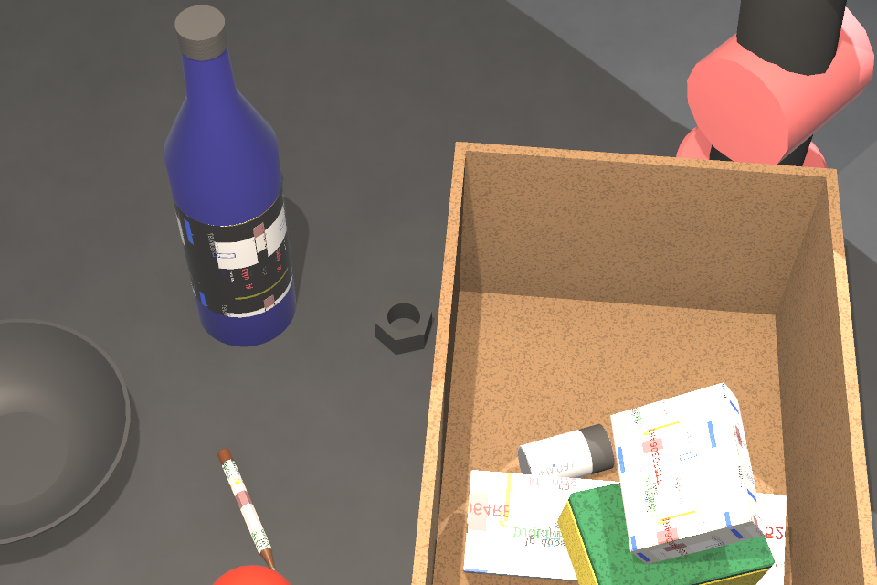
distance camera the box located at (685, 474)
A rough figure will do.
85 centimeters
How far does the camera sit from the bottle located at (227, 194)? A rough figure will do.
94 centimeters
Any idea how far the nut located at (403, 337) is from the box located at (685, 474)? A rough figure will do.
29 centimeters
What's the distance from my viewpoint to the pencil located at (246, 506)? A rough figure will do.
100 centimeters
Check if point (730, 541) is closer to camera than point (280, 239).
yes
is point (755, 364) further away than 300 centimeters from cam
no
